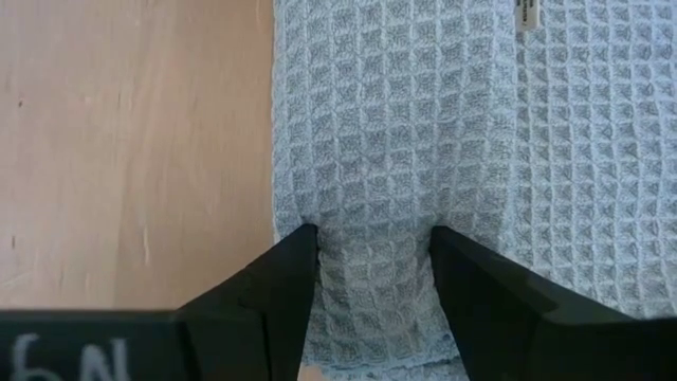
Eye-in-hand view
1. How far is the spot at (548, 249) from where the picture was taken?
about 4.8 in
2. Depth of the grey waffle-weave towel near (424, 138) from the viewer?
about 4.2 in
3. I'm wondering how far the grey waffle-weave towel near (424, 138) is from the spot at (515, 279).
about 2.0 in
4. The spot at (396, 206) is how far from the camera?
about 4.2 in
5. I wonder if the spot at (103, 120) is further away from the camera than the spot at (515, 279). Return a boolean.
true
